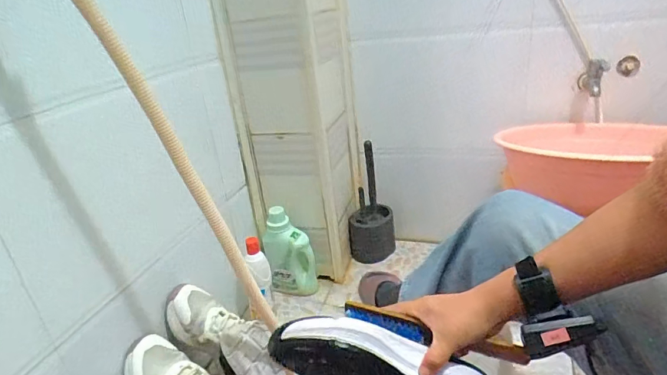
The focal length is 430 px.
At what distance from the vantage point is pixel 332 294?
1109mm

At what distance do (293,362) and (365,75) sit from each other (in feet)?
2.690

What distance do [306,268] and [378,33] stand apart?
603mm

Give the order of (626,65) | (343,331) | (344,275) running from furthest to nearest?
1. (344,275)
2. (626,65)
3. (343,331)

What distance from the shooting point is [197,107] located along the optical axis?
0.976m

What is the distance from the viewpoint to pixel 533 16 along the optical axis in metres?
0.918

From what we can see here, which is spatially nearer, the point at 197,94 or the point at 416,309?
the point at 416,309

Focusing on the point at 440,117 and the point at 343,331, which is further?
the point at 440,117

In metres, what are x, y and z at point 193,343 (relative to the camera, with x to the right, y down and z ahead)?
(-0.259, 0.288, 0.787)

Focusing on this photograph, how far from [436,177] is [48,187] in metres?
0.982

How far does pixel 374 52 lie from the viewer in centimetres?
105.2

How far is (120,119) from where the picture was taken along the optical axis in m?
0.650

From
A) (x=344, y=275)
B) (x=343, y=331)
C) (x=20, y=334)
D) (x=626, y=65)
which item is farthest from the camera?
(x=344, y=275)

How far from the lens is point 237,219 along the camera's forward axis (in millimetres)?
1040

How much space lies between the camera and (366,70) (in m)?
1.099

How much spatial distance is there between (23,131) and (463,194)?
1.096 metres

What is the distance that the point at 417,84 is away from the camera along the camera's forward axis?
3.700ft

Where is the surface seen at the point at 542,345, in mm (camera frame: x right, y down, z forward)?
(211, 160, 430)

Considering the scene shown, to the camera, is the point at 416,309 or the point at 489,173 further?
the point at 489,173

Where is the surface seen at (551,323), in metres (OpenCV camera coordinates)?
(0.221, 0.138, 0.431)

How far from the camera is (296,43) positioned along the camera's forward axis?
39.67 inches

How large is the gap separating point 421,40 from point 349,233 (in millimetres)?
530

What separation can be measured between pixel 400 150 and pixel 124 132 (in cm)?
74.0
